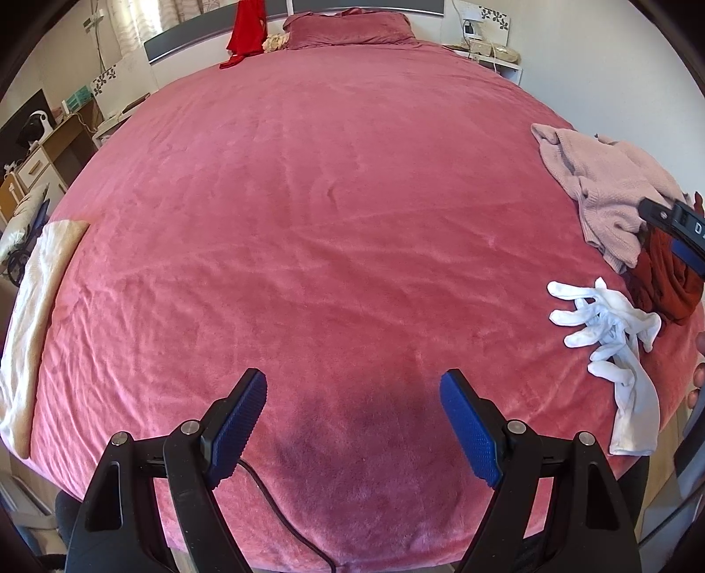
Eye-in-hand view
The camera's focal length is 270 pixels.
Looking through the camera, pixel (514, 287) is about 8.8 inches away.
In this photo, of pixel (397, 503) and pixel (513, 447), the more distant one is pixel (397, 503).
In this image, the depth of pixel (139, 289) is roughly 9.2 inches.
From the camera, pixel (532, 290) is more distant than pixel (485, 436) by 6.1 inches.
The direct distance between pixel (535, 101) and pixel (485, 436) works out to 37.1 inches.
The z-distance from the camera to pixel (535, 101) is 20.3 inches.
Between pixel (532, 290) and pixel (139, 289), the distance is 16.4 inches.
